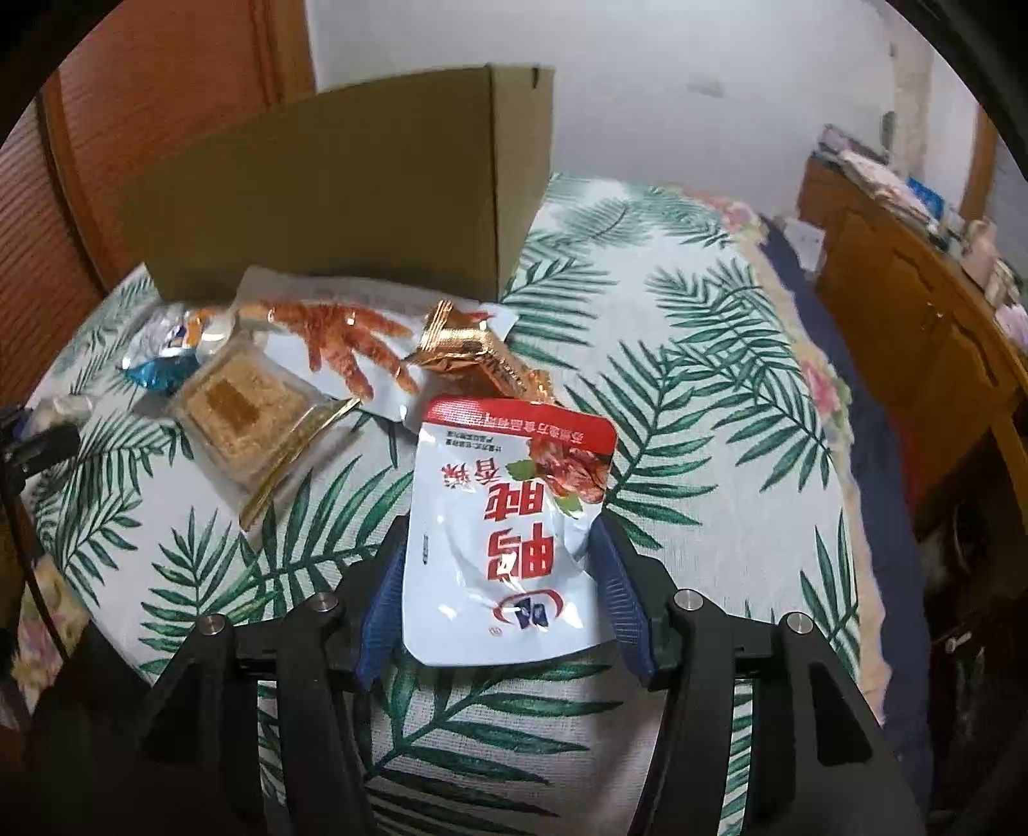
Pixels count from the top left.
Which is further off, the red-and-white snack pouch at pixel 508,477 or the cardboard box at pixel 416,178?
cardboard box
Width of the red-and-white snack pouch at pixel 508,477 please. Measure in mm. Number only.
51
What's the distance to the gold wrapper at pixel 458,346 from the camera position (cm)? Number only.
13.6
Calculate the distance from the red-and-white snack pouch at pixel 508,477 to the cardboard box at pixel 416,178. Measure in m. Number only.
0.133
